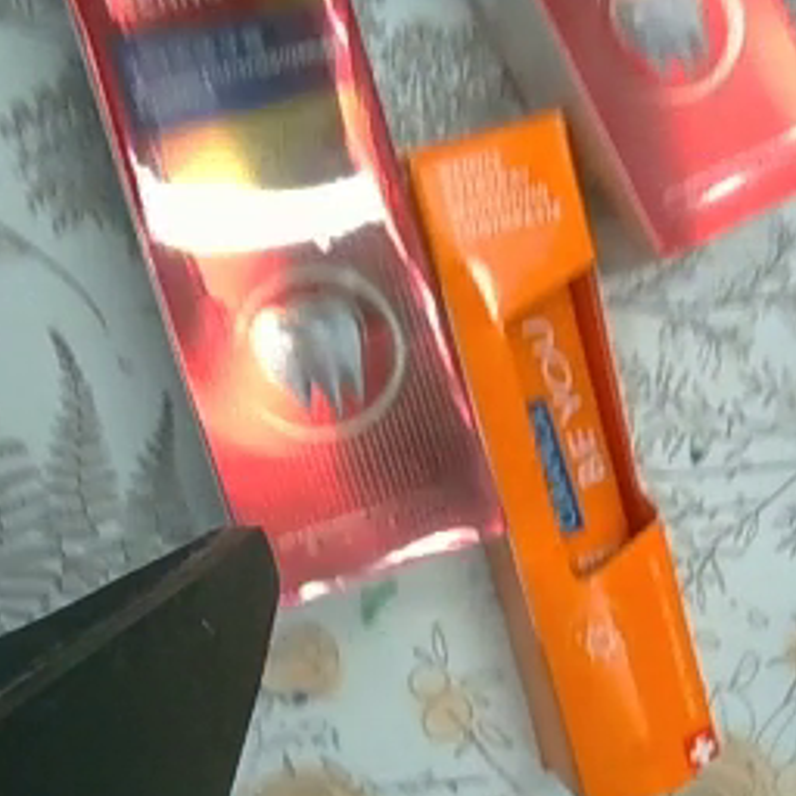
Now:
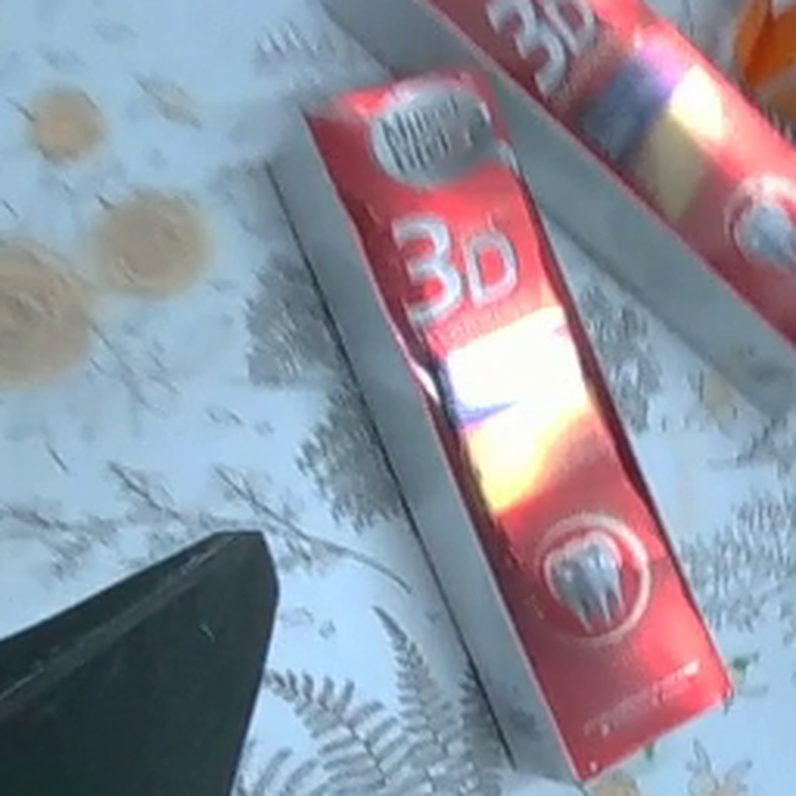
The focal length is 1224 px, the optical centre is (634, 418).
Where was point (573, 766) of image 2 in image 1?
hidden
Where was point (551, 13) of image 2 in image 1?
out of view
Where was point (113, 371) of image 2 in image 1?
out of view
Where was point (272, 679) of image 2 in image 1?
out of view
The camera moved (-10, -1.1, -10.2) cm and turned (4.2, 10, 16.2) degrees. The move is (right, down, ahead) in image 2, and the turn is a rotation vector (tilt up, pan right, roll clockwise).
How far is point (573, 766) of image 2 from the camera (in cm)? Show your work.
Same point in image 1: hidden, so can't triangulate
Depth ≈ 32.5 cm
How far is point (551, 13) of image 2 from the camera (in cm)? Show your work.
Same point in image 1: out of view, so can't triangulate
Depth ≈ 35.9 cm
